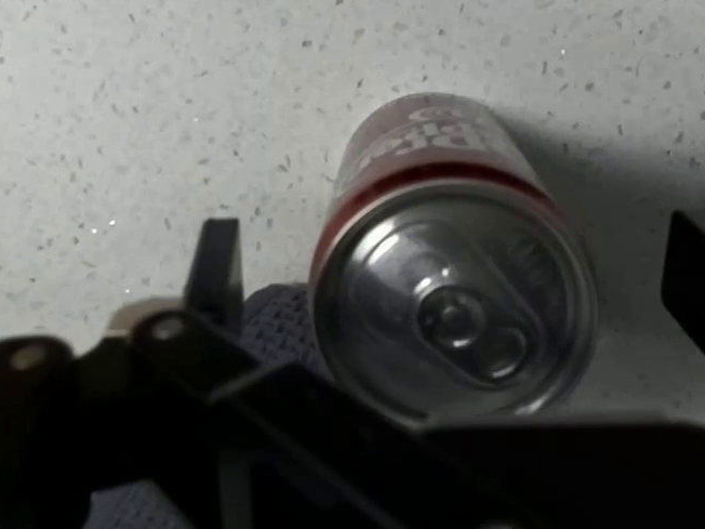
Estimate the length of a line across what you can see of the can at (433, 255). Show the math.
Physical size ≈ 5.4 cm
Opposite edges: (312, 265), (581, 244)
Apparent size = √((581 − 312)² + (265 − 244)²) = 270 px
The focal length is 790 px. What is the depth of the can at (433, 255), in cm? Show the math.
Depth = focal length × physical size ÷ apparent size = 790 × 5.4 ÷ 270 = 15.8 cm
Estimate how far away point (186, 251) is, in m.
0.28
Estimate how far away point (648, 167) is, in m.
0.26
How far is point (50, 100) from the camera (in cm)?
26.9
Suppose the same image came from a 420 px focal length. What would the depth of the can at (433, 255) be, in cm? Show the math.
Depth = focal length × physical size ÷ apparent size = 420 × 5.4 ÷ 270 = 8.4 cm
